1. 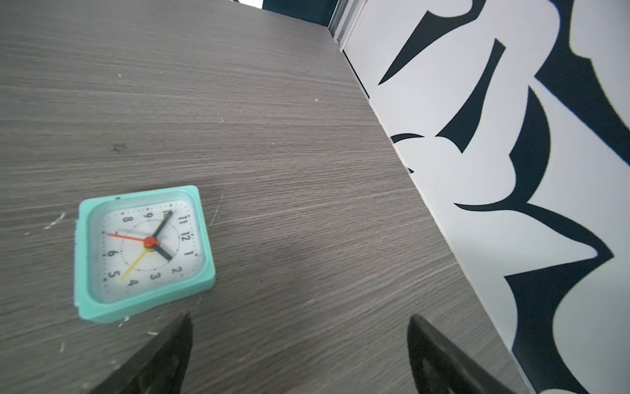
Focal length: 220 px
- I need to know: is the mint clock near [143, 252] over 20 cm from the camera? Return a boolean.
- false
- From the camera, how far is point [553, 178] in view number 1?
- 21.4 cm
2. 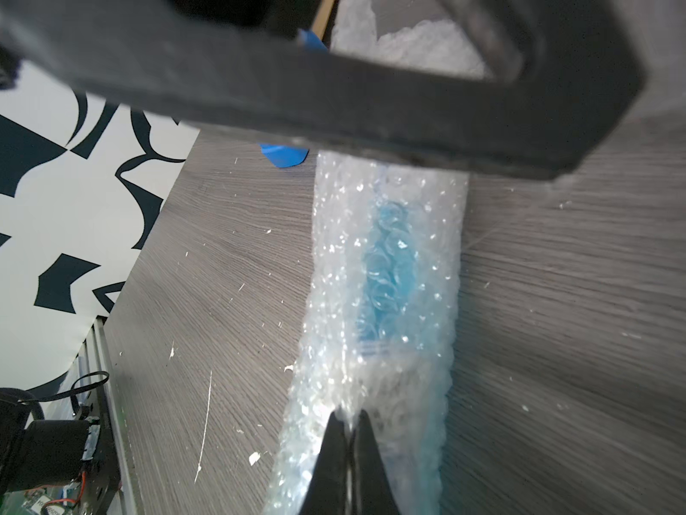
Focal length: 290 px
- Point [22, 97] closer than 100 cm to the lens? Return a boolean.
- true
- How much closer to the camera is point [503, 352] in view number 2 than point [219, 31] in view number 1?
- 16.7 cm
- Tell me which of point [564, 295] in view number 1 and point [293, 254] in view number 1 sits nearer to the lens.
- point [293, 254] in view number 1
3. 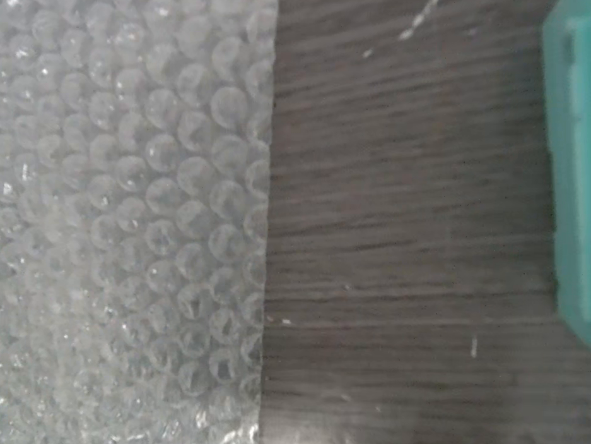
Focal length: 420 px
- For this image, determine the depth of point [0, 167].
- 11.8 cm
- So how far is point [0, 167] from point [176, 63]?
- 6.2 cm
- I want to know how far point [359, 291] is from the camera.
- 10.2 cm
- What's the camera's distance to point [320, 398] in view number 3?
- 10.7 cm
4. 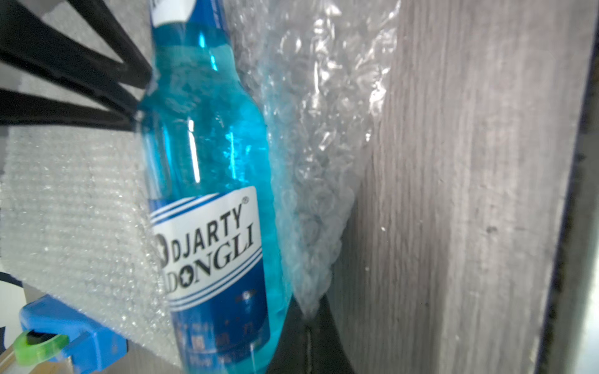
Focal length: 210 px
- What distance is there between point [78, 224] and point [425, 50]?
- 28.2 cm
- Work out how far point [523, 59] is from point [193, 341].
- 15.7 cm
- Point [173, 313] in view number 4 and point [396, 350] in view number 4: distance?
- 10.4 cm
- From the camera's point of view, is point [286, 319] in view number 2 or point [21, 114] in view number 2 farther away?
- point [21, 114] in view number 2
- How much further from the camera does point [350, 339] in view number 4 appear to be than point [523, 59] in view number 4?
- 4.0 cm
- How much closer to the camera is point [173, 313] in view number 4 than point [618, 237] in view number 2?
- 2.2 cm
